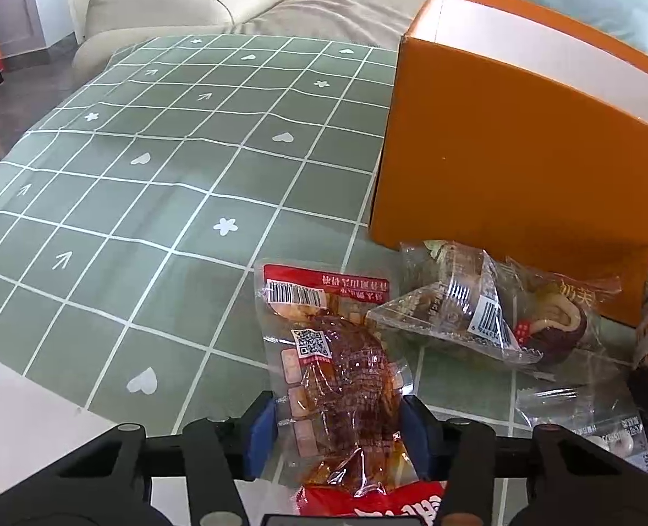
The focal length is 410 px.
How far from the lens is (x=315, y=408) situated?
0.139 metres

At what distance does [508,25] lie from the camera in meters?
0.273

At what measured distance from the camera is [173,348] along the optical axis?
17.9 cm

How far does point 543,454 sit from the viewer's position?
7.2cm

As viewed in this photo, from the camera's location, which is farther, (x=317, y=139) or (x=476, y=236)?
(x=317, y=139)

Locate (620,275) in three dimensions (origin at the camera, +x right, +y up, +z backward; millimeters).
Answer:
(151, -2, -171)

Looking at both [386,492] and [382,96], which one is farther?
[382,96]

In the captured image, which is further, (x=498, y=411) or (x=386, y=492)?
(x=498, y=411)

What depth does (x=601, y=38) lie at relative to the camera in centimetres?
24.5

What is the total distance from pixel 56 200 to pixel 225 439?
9.53 inches

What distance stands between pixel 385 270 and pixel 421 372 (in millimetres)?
59

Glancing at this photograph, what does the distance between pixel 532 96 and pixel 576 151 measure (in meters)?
0.030

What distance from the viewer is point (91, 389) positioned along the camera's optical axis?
163mm

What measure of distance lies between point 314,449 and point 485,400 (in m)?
0.083

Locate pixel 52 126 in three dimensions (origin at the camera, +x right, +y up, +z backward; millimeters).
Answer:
(-259, 138, -316)

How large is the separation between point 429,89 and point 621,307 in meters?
0.159

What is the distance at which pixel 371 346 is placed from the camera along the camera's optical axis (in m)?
0.149

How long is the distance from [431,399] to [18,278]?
244mm

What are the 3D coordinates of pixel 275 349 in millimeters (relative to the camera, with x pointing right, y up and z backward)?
(-18, -32, -151)

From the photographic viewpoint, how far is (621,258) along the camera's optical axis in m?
0.164

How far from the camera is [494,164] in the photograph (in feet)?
0.526

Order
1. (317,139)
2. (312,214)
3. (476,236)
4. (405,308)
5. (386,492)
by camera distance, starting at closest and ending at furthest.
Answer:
(386,492) < (405,308) < (476,236) < (312,214) < (317,139)

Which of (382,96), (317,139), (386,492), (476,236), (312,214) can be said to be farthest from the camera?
(382,96)
